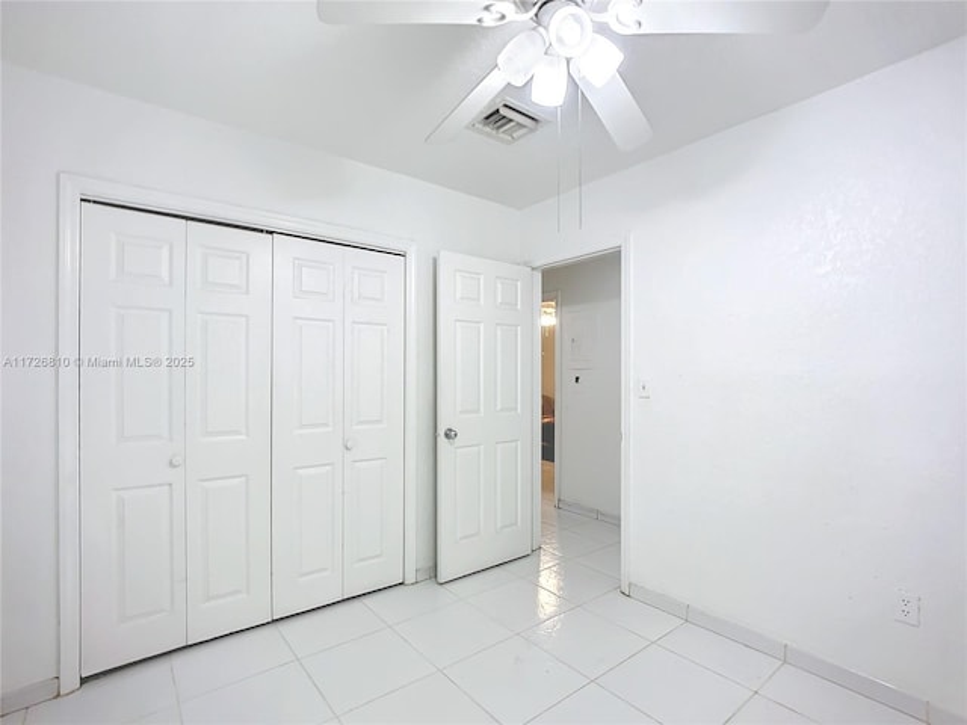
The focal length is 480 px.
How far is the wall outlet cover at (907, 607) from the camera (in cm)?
180.6
